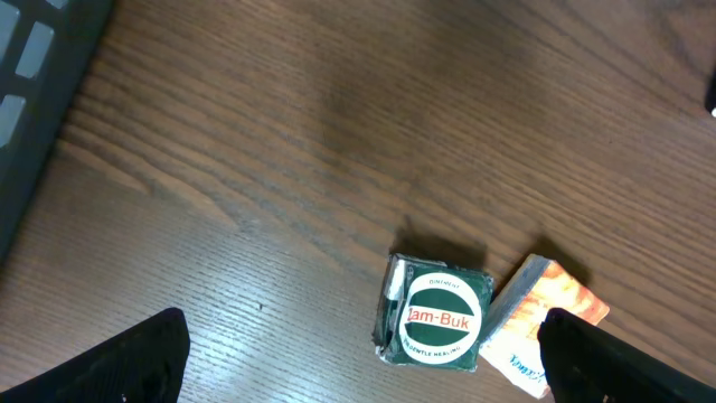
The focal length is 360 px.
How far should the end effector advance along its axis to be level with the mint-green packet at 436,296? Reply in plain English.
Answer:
Along the gripper's pointing direction, the mint-green packet at 436,296 lies ahead of the fingertips by 10.0 centimetres.
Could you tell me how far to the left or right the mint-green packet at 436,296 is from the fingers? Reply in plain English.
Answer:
The lateral move that lines the hand up with the mint-green packet at 436,296 is 4.6 centimetres right.
